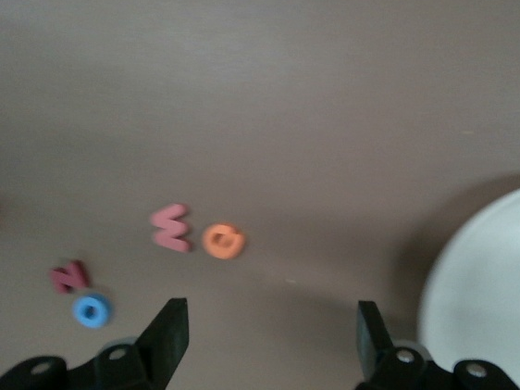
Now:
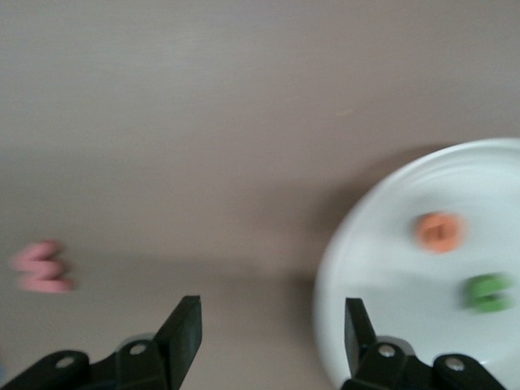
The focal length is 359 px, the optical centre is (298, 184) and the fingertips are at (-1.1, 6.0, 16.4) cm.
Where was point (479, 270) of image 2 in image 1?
out of view
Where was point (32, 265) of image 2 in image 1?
[167, 223]
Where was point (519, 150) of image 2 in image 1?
out of view
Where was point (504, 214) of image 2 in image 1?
out of view
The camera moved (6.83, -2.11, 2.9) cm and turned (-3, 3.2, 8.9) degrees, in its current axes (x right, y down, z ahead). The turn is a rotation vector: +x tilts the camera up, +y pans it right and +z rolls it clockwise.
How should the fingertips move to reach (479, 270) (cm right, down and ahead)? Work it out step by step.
In image 1: out of view, so can't triangulate
Estimated depth ~ 23.2 cm
Right of the camera ~ 11.8 cm
Down from the camera ~ 5.7 cm
From the fingertips = (right, down, depth) - fingertips = (11.8, 5.7, 23.2) - (-1.1, 6.0, 16.4) = (12.9, -0.3, 6.8) cm
Between the fingers? no
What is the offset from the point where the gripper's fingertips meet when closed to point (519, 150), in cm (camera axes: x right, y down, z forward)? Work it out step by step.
In image 1: out of view, so can't triangulate
Estimated depth ~ 20.5 cm
Right of the camera ~ 12.8 cm
Down from the camera ~ -1.9 cm
From the fingertips = (right, down, depth) - fingertips = (12.8, -1.9, 20.5) - (-1.1, 6.0, 16.4) = (13.9, -7.9, 4.1) cm
Between the fingers? no
